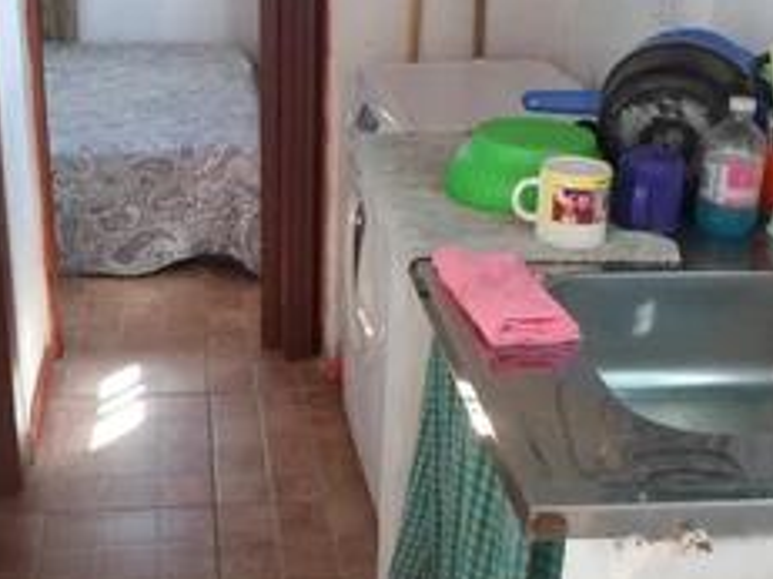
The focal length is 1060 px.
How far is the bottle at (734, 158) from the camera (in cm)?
126.4
